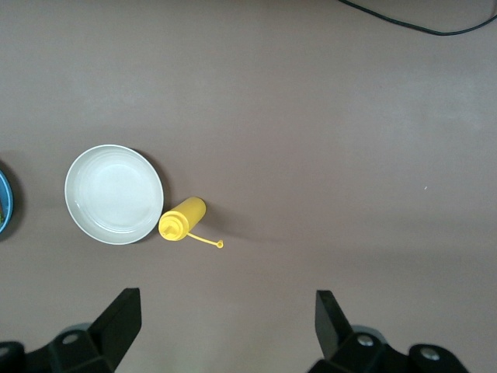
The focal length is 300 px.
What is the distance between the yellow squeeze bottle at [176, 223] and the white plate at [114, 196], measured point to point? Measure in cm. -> In the real scene, the yellow squeeze bottle at [176, 223] and the white plate at [114, 196] are separated by 22.3 cm, point to point.
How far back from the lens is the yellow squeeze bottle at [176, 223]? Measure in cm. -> In camera coordinates, the yellow squeeze bottle at [176, 223] has a depth of 45.2 cm.
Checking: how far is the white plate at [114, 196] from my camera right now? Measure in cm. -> The white plate at [114, 196] has a depth from the camera of 60.1 cm.
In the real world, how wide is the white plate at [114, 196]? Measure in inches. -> The estimated width of the white plate at [114, 196] is 7.8 in.
